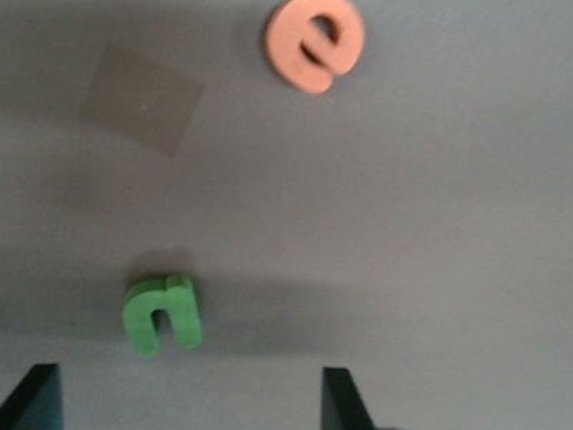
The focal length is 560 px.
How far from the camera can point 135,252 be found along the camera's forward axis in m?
0.174

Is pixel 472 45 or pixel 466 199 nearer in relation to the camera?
pixel 472 45

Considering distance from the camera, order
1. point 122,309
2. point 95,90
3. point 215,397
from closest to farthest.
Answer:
point 95,90, point 122,309, point 215,397

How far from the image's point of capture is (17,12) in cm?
13.9

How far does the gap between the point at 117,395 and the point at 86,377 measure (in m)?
0.013

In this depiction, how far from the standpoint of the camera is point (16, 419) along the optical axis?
121mm

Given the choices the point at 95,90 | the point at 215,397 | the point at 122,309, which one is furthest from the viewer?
the point at 215,397

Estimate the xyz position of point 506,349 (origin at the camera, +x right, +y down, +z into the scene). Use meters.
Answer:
(0.081, 0.050, 0.216)

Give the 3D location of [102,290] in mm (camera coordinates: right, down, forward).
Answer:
(-60, 25, 178)

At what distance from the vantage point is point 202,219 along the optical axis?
173mm

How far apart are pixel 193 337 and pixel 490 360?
113 mm

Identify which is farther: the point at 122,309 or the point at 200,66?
the point at 122,309

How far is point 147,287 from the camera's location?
17.4 cm

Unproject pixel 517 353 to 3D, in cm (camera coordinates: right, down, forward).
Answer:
(8.6, 5.1, 21.8)

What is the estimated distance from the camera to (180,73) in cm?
15.4

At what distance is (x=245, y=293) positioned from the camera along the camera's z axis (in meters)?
0.187

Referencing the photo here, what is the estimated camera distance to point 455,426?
22.7cm

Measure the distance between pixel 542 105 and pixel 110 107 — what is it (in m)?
0.132

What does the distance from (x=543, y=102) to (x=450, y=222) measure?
0.153 ft

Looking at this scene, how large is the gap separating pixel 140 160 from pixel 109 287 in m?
0.045

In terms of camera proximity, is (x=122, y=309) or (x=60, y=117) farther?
(x=122, y=309)

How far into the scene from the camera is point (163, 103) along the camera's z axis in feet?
0.513

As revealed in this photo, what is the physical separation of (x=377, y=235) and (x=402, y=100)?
4.5cm
